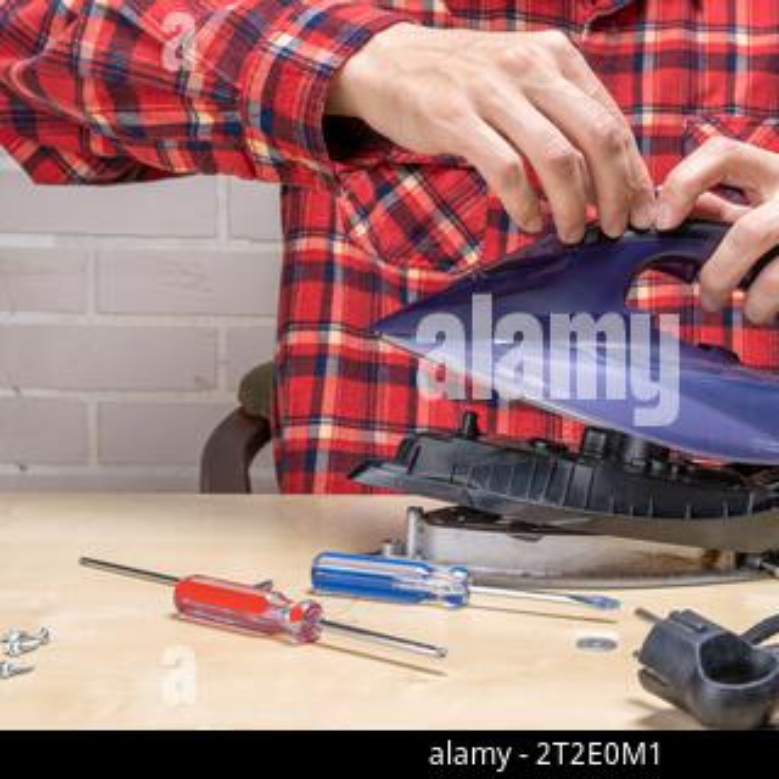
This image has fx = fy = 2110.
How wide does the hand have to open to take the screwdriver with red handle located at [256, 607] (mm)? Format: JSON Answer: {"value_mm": 23}
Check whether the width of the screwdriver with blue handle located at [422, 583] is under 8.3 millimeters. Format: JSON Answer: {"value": false}
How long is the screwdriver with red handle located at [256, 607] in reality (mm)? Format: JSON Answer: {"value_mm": 169}
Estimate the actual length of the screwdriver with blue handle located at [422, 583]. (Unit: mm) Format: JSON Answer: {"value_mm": 148}
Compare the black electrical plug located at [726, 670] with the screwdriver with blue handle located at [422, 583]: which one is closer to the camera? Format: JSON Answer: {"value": "black electrical plug"}
